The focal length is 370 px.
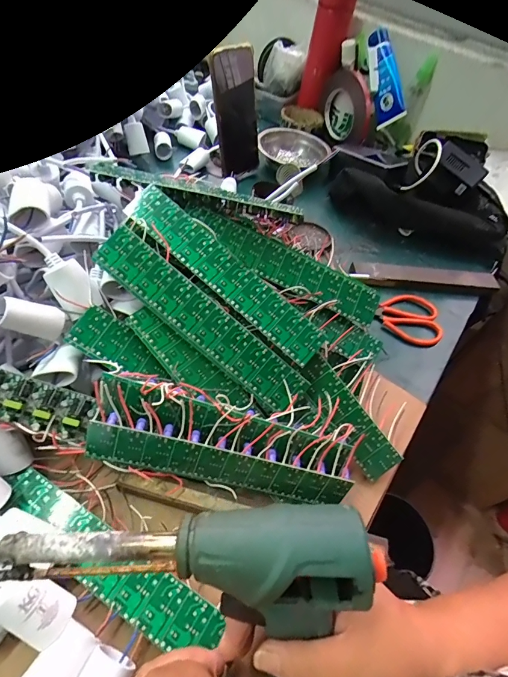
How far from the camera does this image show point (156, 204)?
0.327 metres

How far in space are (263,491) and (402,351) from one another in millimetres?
251

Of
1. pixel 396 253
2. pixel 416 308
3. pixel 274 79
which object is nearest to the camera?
pixel 416 308

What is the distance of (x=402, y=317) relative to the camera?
1.529ft

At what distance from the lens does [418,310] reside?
1.589ft

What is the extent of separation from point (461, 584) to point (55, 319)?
3.857 feet

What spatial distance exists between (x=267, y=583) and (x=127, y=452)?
15.8cm

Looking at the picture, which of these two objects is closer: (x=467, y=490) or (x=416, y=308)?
(x=416, y=308)

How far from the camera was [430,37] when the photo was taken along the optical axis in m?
0.627

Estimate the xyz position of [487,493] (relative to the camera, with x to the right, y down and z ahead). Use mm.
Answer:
(618, 412, 992)

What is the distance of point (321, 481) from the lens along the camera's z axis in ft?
0.975

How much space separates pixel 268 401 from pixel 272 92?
0.676m

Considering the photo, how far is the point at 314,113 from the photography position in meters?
0.701

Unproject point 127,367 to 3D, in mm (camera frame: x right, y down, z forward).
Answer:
(-103, 23, 307)

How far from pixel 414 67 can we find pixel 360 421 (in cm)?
64.8

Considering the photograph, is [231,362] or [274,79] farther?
[274,79]

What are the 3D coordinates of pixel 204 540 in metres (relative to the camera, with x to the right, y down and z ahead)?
(-0.022, 0.091, 0.168)

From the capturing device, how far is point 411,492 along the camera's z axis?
1080 millimetres

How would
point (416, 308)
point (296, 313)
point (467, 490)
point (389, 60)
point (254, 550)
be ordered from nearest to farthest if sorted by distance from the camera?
point (254, 550) < point (296, 313) < point (416, 308) < point (389, 60) < point (467, 490)

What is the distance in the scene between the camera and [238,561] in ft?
0.536

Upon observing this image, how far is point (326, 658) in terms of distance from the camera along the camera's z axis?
192 mm

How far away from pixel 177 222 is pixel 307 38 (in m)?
0.562

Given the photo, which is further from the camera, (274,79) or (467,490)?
(467,490)
